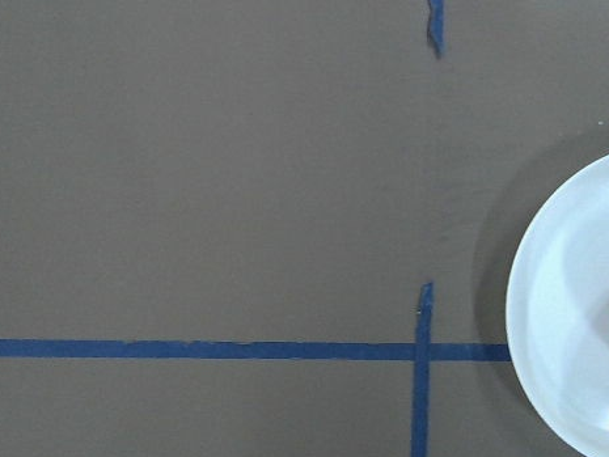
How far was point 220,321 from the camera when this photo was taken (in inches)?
14.14

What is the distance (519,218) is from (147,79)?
0.722 ft

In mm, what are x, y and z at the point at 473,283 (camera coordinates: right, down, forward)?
(94, 31, 350)

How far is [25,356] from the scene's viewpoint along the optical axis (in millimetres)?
371

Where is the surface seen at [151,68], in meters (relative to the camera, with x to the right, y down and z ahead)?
(-0.083, -0.088, 0.364)

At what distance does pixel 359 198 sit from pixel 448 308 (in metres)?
0.079

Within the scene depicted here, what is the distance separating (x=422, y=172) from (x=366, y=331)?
0.309 feet

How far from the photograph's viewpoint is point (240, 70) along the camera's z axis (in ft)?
1.178

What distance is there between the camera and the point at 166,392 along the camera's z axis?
363 mm

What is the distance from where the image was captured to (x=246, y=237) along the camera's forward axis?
358mm

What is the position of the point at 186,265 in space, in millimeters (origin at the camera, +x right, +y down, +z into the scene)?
(-64, 20, 362)

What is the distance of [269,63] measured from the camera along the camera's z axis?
35.8 centimetres

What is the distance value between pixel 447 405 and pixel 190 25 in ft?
0.832

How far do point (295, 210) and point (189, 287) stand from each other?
72mm

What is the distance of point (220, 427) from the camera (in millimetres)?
359

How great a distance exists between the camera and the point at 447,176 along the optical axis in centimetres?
35.2

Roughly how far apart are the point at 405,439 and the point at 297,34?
0.762ft

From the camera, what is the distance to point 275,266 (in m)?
0.356
